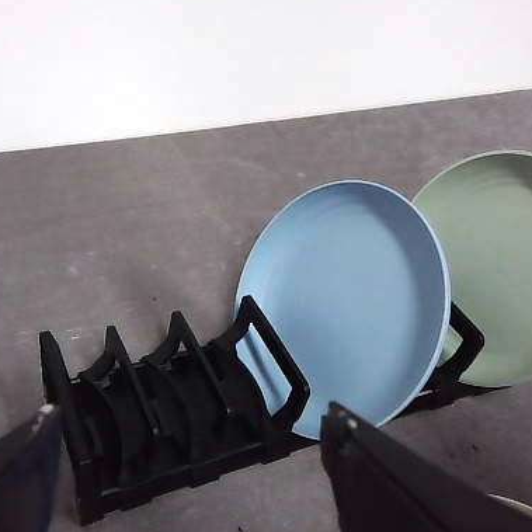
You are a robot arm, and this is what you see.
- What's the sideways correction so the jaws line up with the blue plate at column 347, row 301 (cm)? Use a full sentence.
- To line the gripper up with the blue plate at column 347, row 301, it needs to move 12.3 cm right.
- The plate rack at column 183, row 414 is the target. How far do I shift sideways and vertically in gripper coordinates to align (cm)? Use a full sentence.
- To line the gripper up with the plate rack at column 183, row 414 in its own frame, it should move 0.8 cm left and 19.5 cm down.
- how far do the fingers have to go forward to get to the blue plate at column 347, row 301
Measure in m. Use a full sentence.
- To be level with the blue plate at column 347, row 301, the gripper must still advance 0.360 m.
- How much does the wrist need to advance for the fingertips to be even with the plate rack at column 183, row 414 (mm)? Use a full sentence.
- Ignoring sideways offset, the plate rack at column 183, row 414 is ahead of the fingertips along the gripper's pointing direction by 330 mm.
